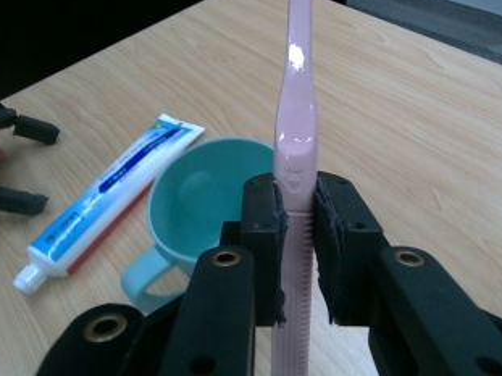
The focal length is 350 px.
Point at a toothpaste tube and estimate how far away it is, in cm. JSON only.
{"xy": [62, 247], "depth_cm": 27.2}
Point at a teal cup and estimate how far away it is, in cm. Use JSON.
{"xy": [197, 191], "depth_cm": 24.2}
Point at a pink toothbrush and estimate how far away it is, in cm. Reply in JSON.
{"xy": [296, 113], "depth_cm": 9.7}
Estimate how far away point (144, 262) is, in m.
0.188
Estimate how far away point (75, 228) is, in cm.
28.2
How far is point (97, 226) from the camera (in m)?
0.293
